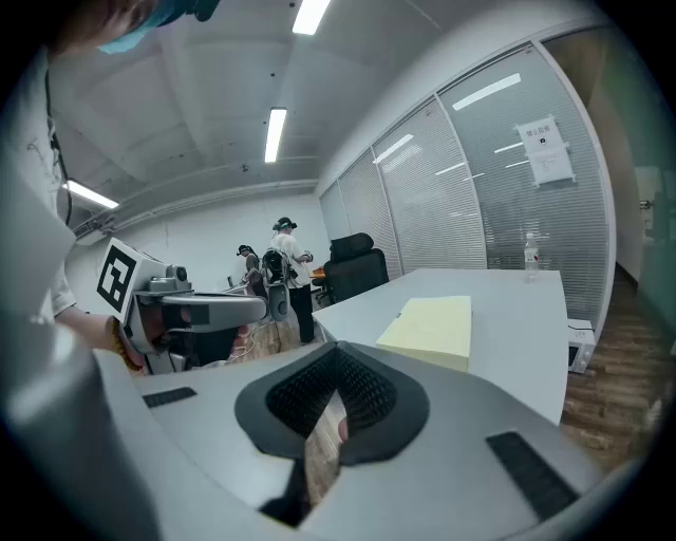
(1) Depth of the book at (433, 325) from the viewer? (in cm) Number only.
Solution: 40.2
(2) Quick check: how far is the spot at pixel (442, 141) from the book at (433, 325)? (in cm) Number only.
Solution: 169.1
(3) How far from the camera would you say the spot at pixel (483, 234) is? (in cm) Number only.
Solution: 109.2
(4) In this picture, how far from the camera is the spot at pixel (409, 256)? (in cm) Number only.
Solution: 192.5
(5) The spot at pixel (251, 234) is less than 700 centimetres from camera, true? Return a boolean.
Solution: true
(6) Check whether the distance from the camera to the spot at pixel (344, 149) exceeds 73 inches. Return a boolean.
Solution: true
